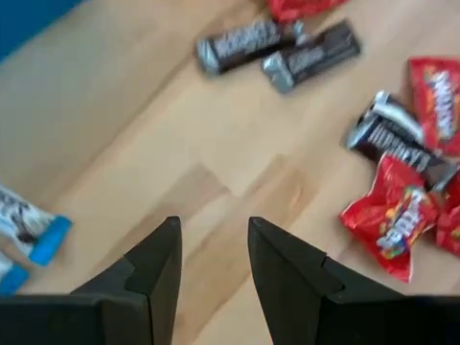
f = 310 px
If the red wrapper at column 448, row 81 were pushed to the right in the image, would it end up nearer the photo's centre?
no
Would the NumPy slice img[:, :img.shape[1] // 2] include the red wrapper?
no
